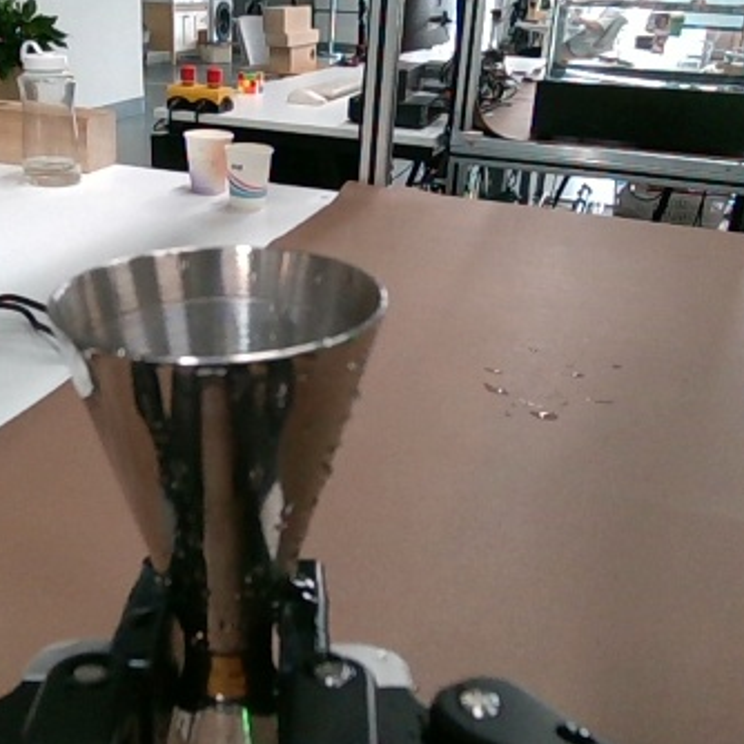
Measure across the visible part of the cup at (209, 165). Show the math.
True span ≈ 9.7 cm
Edge pixels: (209, 130), (209, 194)
Span in pixels = 194 − 130 = 64 px
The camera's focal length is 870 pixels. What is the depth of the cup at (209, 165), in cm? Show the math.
Depth = focal length × true span ÷ span in pixels = 870 × 9.7 ÷ 64 = 131.9 cm
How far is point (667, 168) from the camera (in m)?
1.698
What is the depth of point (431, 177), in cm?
191.6
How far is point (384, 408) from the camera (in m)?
0.661
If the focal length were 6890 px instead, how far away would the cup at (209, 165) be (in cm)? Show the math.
Depth = focal length × true span ÷ span in pixels = 6890 × 9.7 ÷ 64 = 1044.3 cm
